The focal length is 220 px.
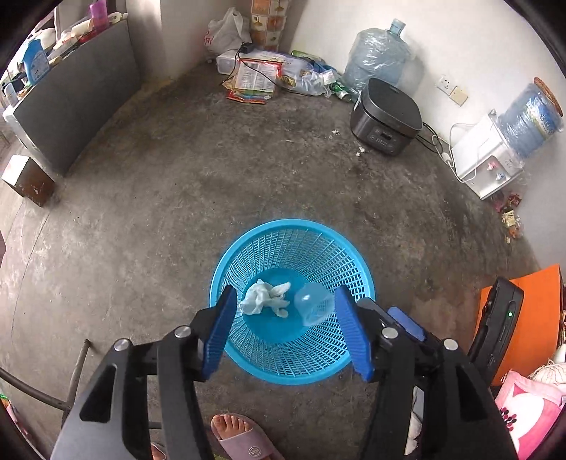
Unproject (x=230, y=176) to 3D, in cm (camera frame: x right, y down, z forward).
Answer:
(-14.5, -17.3, 56.9)

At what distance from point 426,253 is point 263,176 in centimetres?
57.4

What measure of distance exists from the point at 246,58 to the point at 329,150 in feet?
1.73

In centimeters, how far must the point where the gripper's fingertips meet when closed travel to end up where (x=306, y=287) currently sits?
37.6

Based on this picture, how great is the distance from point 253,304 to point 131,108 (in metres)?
0.88

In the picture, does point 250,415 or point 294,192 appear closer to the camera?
point 250,415

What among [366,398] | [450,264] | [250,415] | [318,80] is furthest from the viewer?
[318,80]

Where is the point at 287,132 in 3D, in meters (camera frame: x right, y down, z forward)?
(0.012, -0.348, 0.653)

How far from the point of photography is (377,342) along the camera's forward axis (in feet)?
0.23

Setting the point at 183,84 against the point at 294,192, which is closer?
the point at 294,192

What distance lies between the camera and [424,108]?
80.8 cm

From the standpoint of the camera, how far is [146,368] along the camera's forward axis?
0.198ft

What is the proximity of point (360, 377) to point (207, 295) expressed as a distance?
441 mm

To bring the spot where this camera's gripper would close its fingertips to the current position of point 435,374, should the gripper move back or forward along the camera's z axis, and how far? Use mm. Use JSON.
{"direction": "back", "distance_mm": 77}

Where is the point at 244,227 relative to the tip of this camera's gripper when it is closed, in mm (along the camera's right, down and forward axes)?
(-97, -63, 402)

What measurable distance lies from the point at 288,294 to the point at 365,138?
1.836 feet

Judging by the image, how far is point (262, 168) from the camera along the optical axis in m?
0.59

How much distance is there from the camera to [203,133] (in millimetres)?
602

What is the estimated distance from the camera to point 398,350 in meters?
0.06

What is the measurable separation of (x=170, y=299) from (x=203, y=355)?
45.9 centimetres

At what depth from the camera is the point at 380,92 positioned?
1.810ft

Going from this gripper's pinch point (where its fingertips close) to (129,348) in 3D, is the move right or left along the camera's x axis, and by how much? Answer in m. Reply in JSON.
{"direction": "left", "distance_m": 0.060}

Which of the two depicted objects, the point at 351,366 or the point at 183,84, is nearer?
the point at 351,366

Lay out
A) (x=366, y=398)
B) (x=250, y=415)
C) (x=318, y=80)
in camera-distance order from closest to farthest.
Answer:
(x=250, y=415) < (x=366, y=398) < (x=318, y=80)

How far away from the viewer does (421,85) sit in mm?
710

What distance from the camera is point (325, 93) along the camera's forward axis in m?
0.74

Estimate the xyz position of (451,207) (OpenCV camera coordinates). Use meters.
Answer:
(0.703, -0.130, 0.707)
